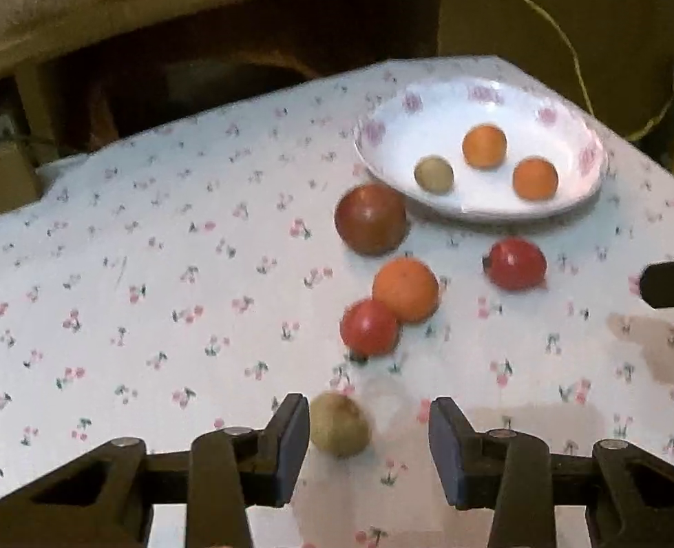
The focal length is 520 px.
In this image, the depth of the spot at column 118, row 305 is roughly 29.2 centimetres.
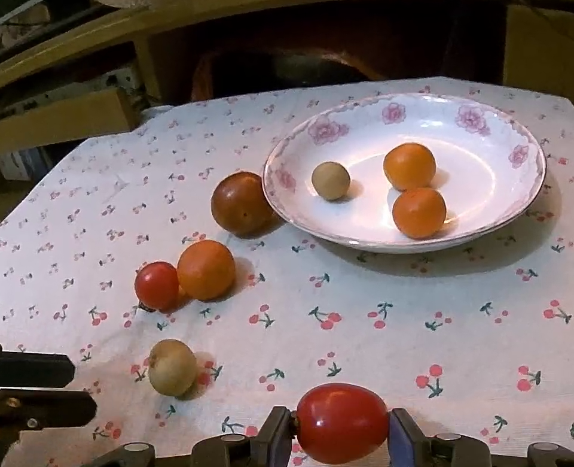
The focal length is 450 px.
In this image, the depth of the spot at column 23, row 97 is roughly 61.3 centimetres.
